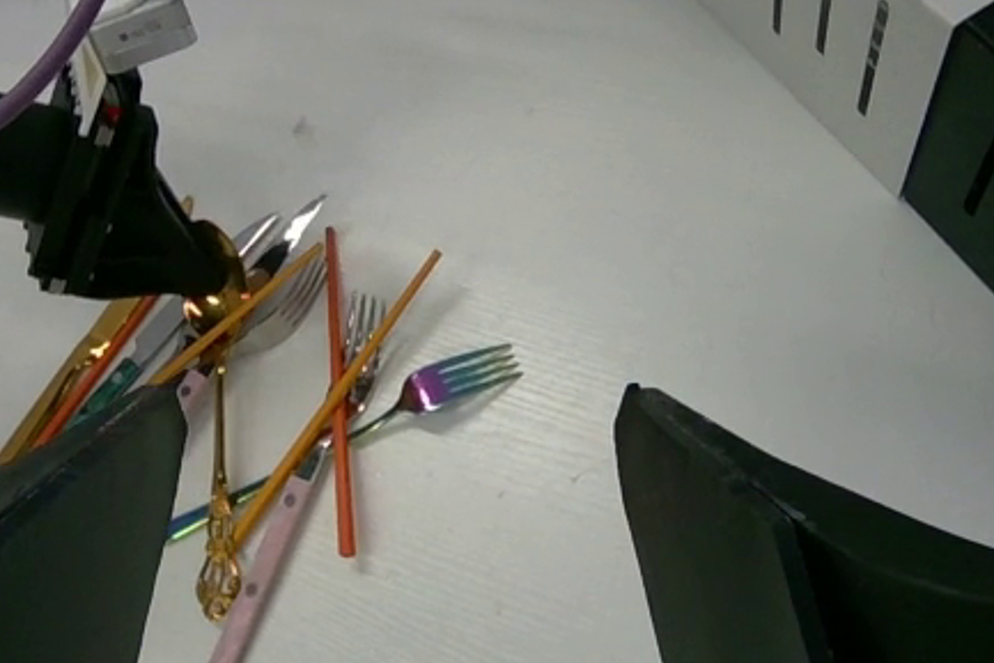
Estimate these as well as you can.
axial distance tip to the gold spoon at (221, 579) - 9.9 centimeters
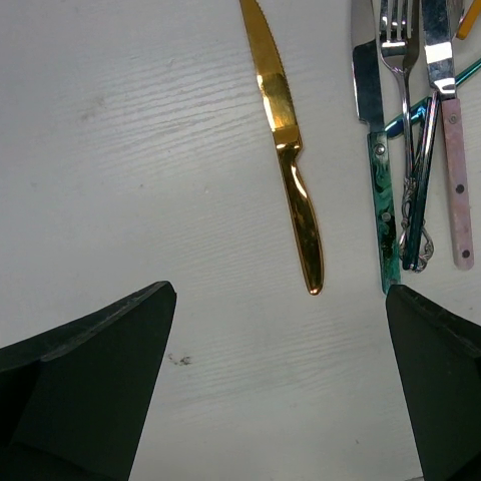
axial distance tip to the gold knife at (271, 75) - 17.3 centimeters
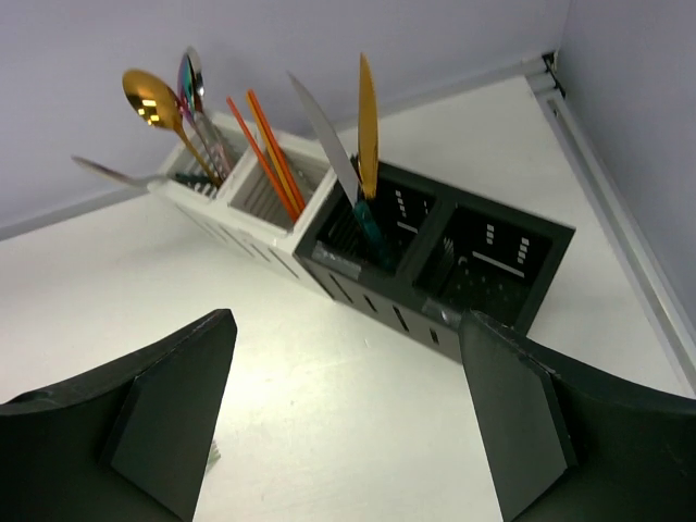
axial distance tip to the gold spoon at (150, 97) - 30.8 centimeters
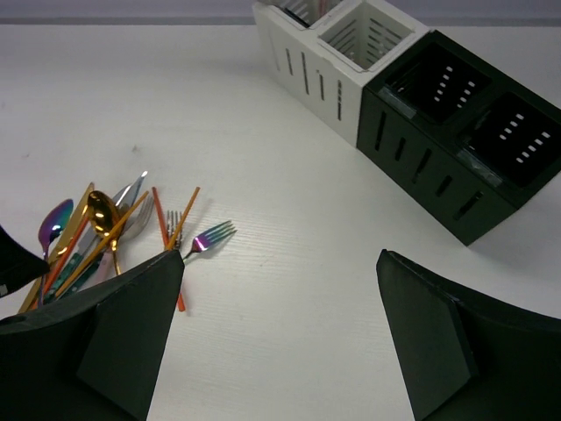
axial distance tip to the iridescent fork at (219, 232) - 19.4 centimeters
